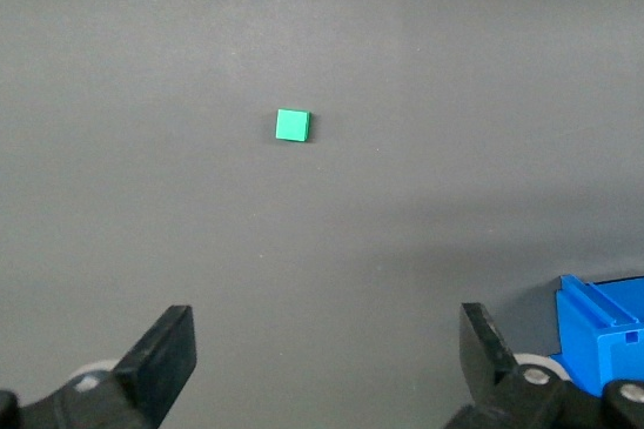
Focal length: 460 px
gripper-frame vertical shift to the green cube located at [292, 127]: 7.0 centimetres up.
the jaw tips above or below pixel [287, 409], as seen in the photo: Above.
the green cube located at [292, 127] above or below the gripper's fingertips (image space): Above.
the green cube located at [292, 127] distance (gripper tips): 42.1 centimetres.
